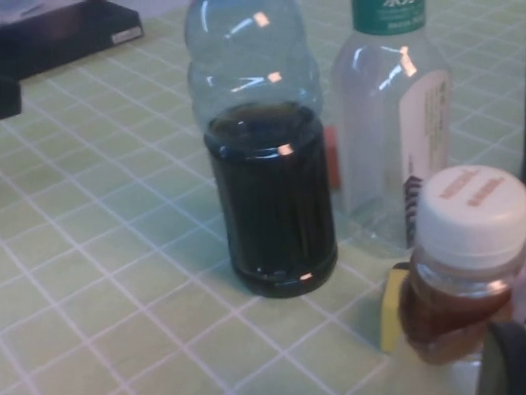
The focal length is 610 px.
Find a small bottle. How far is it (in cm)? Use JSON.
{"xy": [392, 76], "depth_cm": 33.3}
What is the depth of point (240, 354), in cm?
35.3
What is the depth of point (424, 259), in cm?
18.2
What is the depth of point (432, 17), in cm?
78.2
